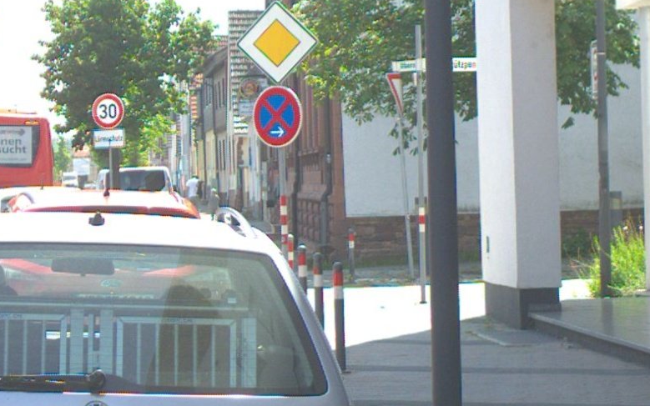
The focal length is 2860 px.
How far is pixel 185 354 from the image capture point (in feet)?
26.7

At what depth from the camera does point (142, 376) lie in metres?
8.28

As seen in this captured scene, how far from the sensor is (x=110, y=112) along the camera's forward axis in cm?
4953

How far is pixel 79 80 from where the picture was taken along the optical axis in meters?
50.9

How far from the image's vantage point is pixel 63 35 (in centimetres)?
4989

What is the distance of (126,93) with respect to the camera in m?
49.8

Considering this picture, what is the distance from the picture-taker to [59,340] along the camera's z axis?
8.59 metres
